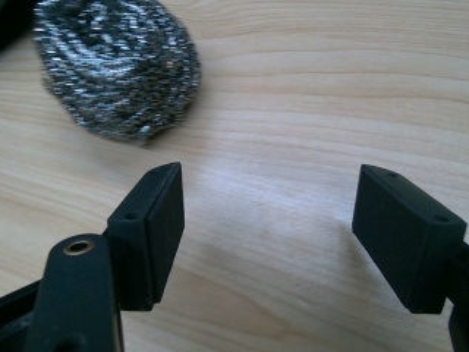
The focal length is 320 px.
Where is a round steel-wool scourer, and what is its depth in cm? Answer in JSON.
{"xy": [116, 50], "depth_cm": 11.1}
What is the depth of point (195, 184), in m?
0.13
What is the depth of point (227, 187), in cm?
12.8
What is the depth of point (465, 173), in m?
0.12
